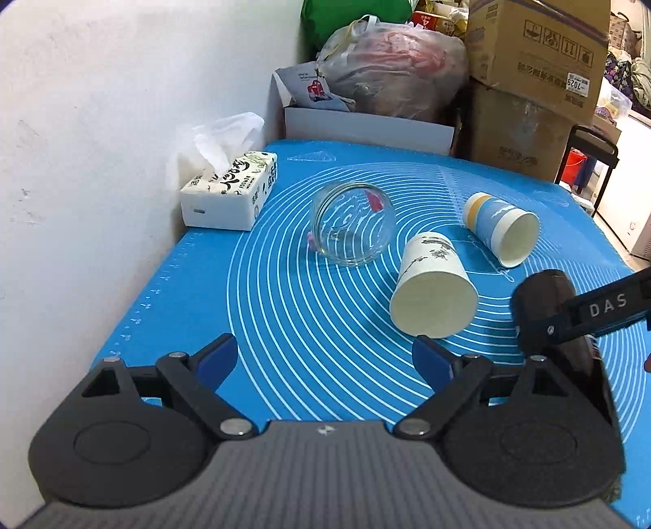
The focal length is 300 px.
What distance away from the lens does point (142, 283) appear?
28.5cm

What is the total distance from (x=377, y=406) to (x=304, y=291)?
124mm

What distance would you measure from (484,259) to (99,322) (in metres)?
0.411

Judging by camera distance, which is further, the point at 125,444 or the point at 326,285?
the point at 326,285

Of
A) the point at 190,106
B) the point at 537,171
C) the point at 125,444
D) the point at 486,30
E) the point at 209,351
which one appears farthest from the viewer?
the point at 537,171

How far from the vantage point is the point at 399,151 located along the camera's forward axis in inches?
22.49

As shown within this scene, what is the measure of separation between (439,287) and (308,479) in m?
0.185

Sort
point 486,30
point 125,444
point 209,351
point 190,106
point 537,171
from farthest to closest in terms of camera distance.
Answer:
point 537,171 > point 486,30 > point 190,106 > point 209,351 > point 125,444

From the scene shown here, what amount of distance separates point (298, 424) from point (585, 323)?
0.535ft

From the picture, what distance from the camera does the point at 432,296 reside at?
213mm

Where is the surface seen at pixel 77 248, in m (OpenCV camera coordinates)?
(-0.207, -0.014, 0.189)

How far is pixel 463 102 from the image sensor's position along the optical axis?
63.7 cm

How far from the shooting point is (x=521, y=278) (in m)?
0.296

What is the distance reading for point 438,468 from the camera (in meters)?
0.045

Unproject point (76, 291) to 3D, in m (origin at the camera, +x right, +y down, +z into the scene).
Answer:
(-0.211, 0.022, 0.190)

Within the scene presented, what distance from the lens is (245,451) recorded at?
0.051m

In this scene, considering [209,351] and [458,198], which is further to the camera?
[458,198]

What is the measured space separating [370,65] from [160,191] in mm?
517

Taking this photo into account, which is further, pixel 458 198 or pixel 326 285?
pixel 458 198

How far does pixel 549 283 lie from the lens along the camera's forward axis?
0.194 m

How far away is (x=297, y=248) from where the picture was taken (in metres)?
0.322

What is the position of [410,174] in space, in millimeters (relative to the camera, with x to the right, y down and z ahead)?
(138, -152, 485)

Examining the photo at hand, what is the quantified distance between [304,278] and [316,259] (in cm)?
3.0
